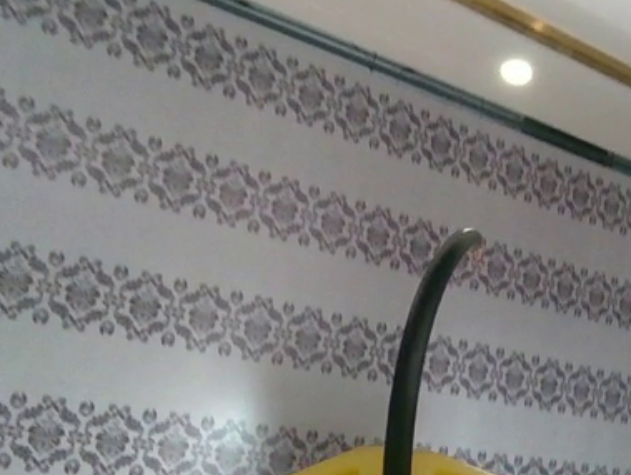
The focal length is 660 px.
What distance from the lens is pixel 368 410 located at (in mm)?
766

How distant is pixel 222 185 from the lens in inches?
28.15

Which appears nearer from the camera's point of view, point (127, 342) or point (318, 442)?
point (127, 342)

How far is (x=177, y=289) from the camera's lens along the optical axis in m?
0.69

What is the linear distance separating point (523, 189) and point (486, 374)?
9.87 inches

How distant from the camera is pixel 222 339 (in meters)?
0.71

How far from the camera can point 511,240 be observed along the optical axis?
848 millimetres

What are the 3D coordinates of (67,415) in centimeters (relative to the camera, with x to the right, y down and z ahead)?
(-23.5, 17.0, 65.0)

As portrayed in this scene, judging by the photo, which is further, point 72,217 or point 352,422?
point 352,422

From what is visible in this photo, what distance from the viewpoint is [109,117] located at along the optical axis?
67.6 centimetres

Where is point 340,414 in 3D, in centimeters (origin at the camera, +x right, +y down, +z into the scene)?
(3.0, 20.3, 75.2)

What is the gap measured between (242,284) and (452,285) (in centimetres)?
26.8

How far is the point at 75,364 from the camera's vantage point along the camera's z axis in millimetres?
655

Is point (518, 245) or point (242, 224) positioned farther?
point (518, 245)

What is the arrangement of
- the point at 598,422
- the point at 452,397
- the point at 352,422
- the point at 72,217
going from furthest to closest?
the point at 598,422, the point at 452,397, the point at 352,422, the point at 72,217

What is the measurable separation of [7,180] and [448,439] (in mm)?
567

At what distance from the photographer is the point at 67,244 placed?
2.155 ft

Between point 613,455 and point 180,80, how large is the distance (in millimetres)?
765

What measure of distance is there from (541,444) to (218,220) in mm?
522

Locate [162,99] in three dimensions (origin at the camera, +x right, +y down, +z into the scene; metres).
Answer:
(-0.155, -0.142, 0.696)

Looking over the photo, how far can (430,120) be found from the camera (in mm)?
813

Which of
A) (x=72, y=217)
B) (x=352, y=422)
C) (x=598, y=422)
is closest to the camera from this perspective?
(x=72, y=217)

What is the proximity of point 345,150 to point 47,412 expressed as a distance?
411mm
